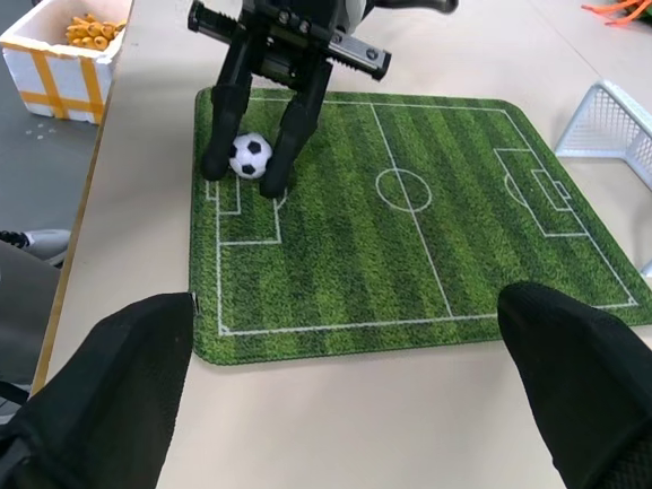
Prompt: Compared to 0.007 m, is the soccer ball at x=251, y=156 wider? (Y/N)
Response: Y

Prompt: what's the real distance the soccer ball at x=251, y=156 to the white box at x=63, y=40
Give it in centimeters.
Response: About 145.4 cm apart.

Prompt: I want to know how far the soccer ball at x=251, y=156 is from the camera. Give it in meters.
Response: 0.230 m from the camera.

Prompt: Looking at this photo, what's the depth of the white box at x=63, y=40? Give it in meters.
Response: I'd estimate 1.310 m.

